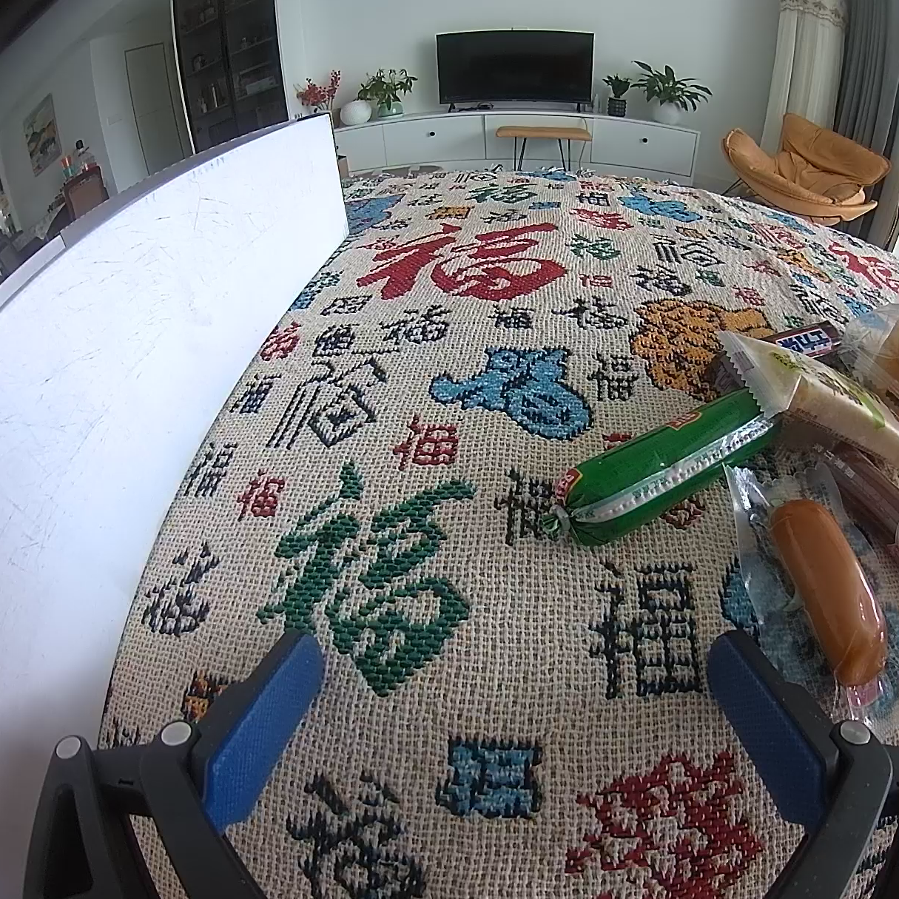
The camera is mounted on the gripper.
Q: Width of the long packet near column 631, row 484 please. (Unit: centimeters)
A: 2.2
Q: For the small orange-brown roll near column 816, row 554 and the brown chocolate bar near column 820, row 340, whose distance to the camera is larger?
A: brown chocolate bar
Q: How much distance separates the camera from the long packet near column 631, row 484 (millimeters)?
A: 120
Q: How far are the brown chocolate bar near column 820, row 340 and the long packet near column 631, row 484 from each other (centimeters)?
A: 13.7
